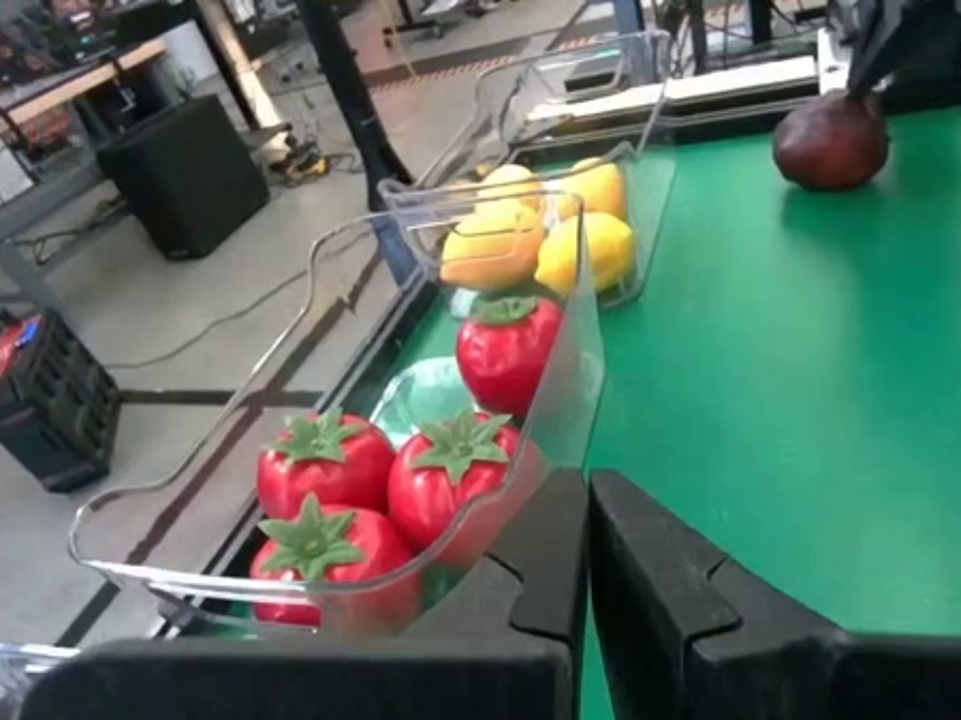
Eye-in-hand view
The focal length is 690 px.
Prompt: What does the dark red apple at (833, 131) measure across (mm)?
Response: 74 mm

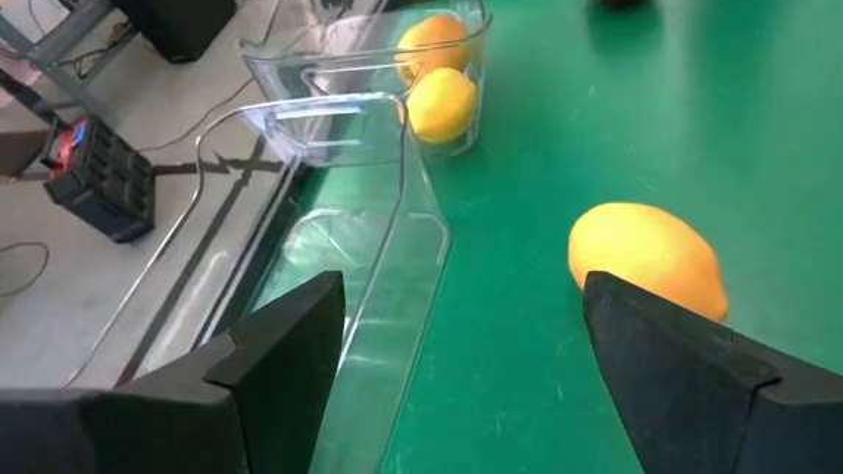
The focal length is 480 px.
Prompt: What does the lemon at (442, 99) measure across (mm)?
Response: 51 mm

